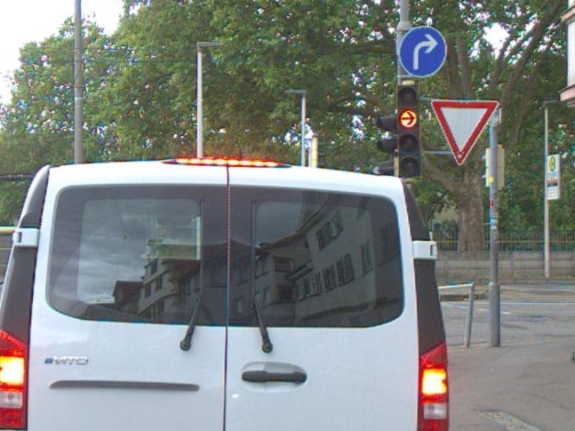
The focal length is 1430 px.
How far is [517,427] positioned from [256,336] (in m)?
7.18

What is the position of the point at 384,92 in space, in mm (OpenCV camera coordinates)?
(3737, -4551, 56917)

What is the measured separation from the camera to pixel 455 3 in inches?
1778

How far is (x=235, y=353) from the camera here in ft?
17.8

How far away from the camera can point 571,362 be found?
17.9m

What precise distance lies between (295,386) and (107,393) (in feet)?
2.37

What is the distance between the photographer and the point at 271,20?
43617mm

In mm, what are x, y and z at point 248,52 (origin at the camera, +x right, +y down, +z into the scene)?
(-1248, -4793, 44745)

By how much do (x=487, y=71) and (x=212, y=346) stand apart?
1929 inches

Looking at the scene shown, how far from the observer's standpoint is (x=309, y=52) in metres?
42.4

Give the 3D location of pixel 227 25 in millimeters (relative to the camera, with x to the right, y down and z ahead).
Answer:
(-1811, -5403, 42962)

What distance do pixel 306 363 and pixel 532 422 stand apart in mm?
7692

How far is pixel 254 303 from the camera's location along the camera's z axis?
547 cm

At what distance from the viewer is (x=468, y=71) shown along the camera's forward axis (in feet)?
166

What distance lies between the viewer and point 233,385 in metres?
5.44

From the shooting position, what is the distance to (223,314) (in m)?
5.47
